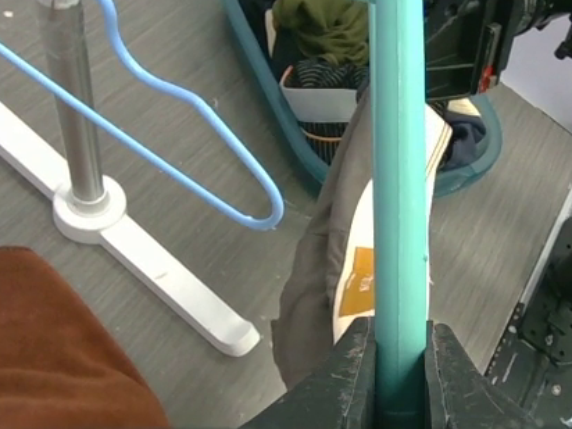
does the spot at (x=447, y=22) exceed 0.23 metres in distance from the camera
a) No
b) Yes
b
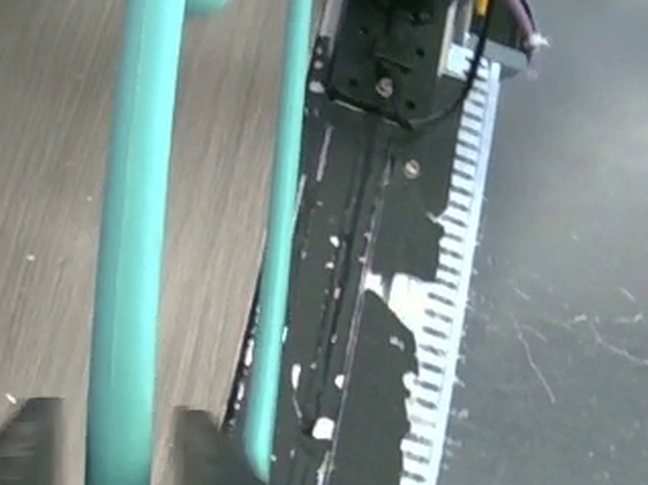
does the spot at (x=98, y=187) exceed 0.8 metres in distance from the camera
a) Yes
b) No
b
